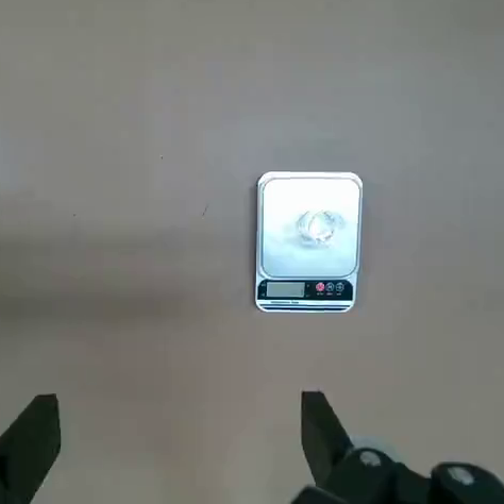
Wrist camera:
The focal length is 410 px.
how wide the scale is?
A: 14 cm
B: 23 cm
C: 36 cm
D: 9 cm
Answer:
A
